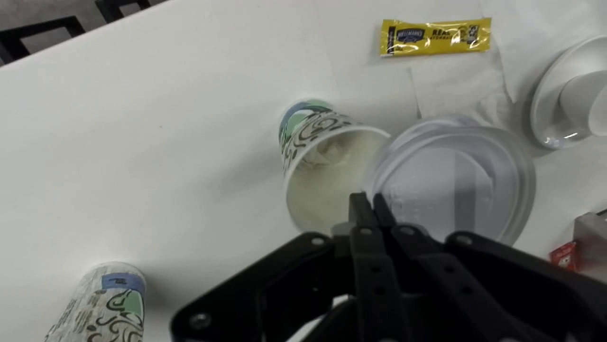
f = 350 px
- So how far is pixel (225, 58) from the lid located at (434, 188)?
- approx 0.194 meters
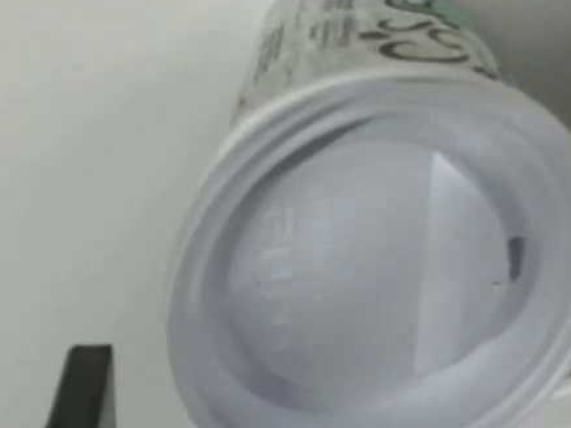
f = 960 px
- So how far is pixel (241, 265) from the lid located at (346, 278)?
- approx 0.023 meters
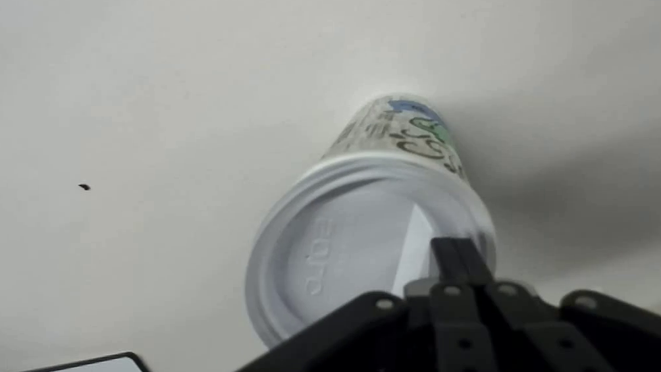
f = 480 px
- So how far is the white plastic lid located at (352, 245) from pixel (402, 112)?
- approx 0.081 meters
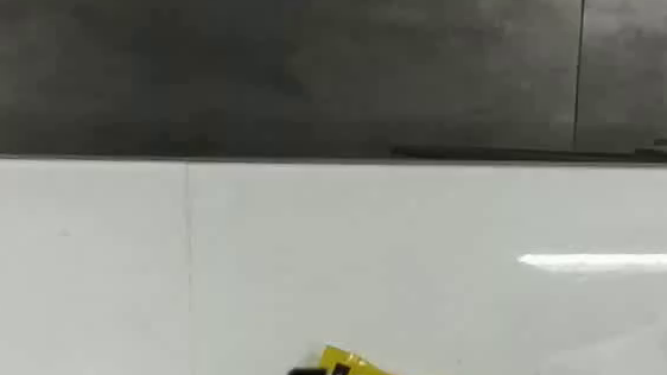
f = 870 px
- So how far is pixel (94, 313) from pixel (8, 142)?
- approx 0.886 meters
